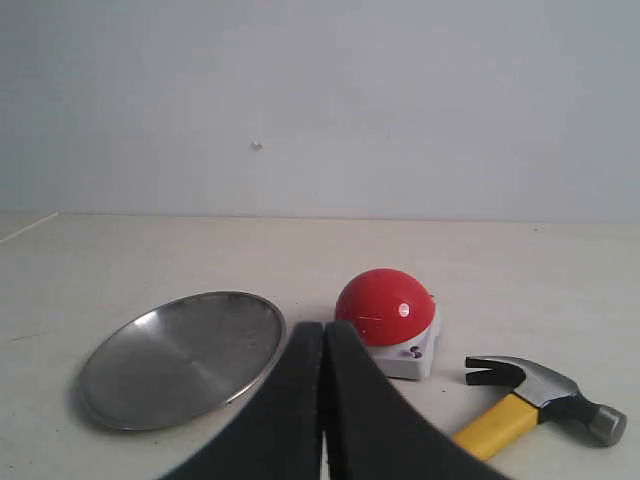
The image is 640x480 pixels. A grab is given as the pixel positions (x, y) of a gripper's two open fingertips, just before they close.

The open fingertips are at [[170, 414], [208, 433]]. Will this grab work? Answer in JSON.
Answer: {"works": false, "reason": "slips"}

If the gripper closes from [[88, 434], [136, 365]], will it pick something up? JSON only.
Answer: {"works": false, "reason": "slips"}

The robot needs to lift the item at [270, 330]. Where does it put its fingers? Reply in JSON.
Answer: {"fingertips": [[70, 403], [151, 373]]}

